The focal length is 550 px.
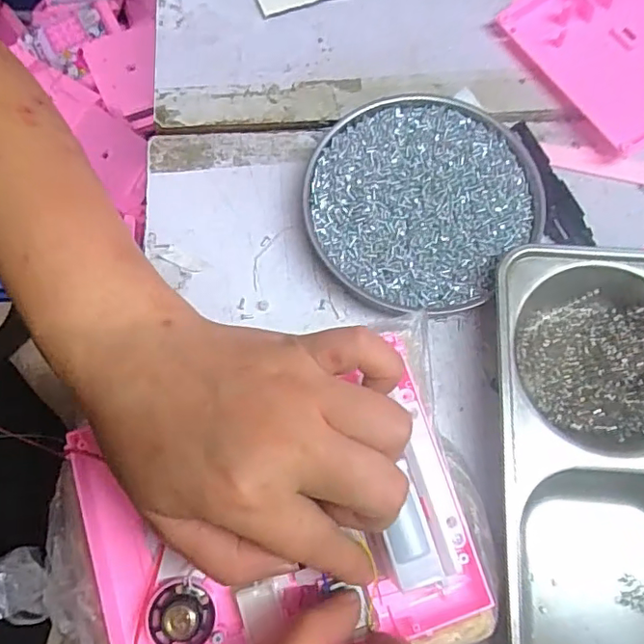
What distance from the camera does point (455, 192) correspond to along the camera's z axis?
33.0 cm

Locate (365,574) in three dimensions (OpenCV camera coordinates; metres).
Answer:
(0.018, 0.105, 0.231)

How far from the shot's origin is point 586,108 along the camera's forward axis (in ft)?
1.18

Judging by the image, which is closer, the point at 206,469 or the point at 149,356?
the point at 206,469

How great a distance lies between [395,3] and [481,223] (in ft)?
0.57

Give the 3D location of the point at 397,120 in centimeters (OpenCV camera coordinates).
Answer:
(4.6, -12.2, 33.8)

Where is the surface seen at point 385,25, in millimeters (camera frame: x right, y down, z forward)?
(42, -197, 368)

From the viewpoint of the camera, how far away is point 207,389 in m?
0.20

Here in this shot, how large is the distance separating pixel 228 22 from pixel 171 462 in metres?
0.31

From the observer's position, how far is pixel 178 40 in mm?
372

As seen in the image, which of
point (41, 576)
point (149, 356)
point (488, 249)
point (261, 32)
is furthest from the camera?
point (261, 32)

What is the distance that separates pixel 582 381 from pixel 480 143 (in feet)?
0.49

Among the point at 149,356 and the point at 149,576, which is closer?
the point at 149,356

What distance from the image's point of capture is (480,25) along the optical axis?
37.6 cm

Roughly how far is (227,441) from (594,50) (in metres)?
0.35

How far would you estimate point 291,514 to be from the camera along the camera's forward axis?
19.7cm

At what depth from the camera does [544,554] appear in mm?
288

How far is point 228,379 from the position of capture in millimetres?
204

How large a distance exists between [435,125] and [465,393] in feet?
0.53

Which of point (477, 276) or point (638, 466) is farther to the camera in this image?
point (477, 276)

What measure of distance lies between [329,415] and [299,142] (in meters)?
0.21

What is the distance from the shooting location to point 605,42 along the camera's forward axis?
0.36 metres

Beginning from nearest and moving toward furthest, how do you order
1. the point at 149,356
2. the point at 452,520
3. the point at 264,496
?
the point at 264,496 < the point at 149,356 < the point at 452,520
